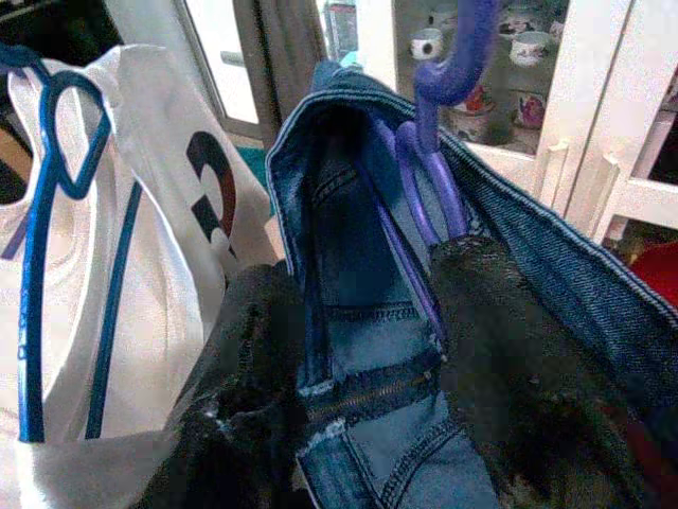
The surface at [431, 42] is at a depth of 66.9 centimetres.
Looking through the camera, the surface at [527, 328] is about 6.5 centimetres away.
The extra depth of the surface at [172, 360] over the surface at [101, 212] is 3.9 centimetres.
